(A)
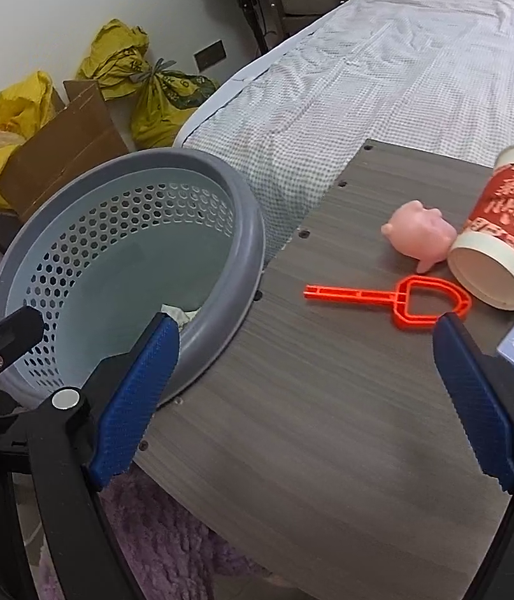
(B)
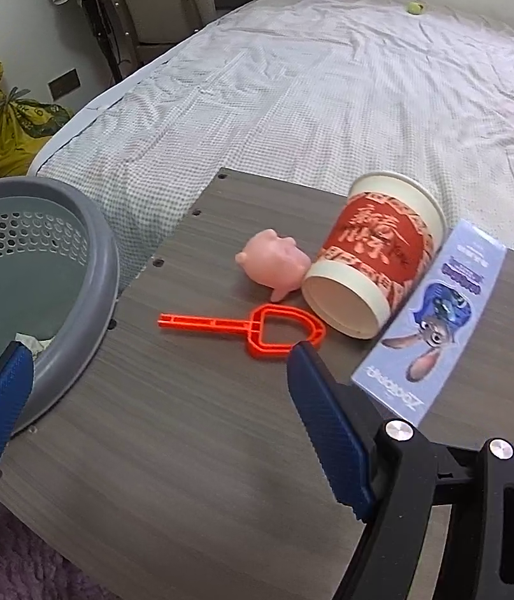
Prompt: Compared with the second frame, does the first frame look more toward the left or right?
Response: left

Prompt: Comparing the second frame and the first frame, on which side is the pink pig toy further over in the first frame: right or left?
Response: right

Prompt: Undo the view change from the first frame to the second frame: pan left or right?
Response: left

